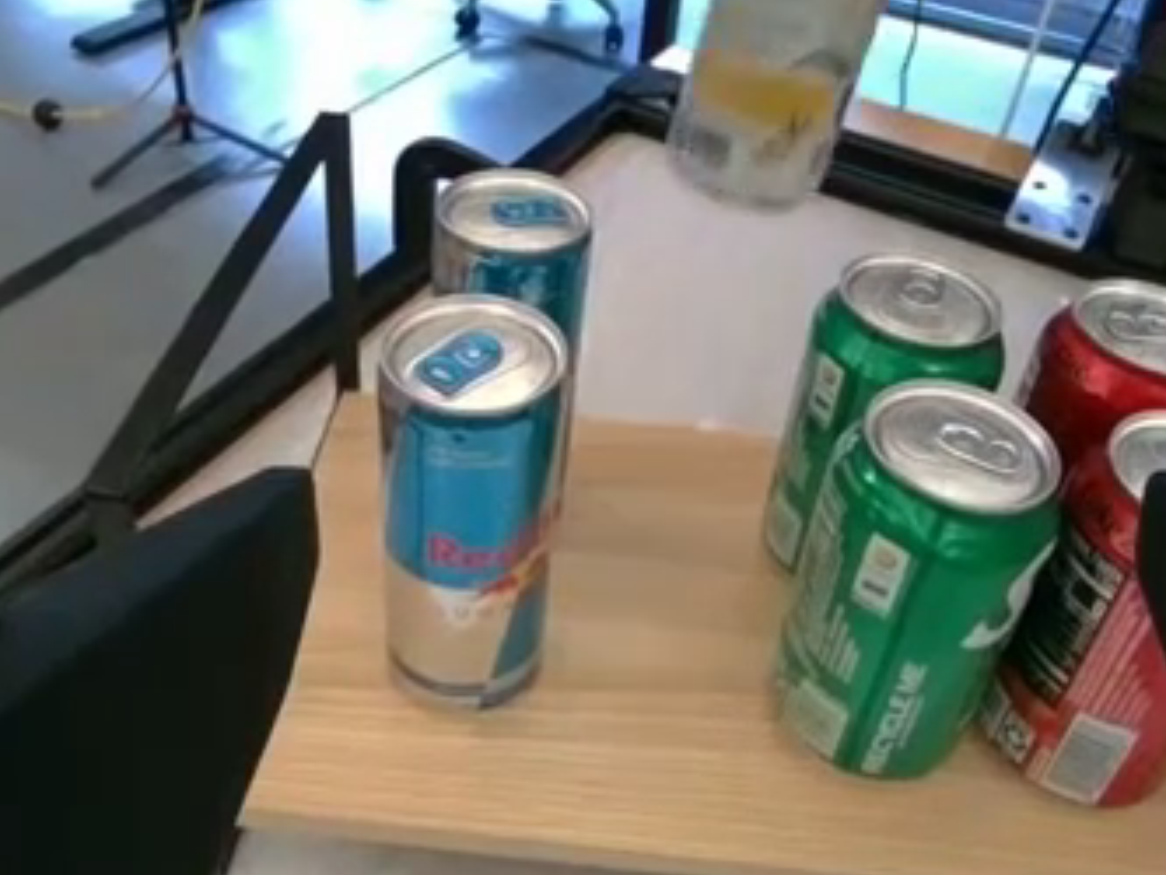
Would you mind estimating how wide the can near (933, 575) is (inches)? 2.4in
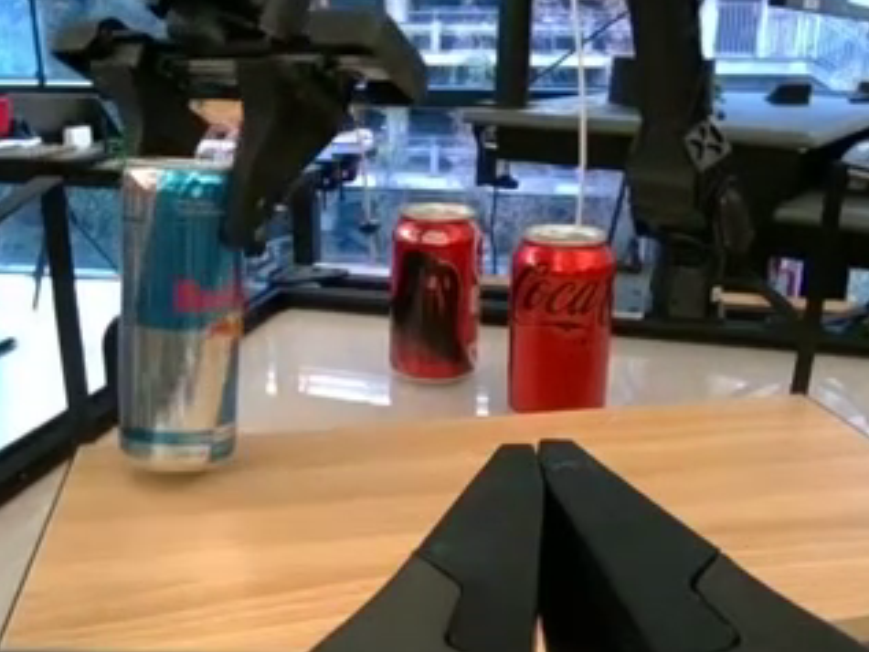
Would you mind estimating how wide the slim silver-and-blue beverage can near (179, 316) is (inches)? 2.0in
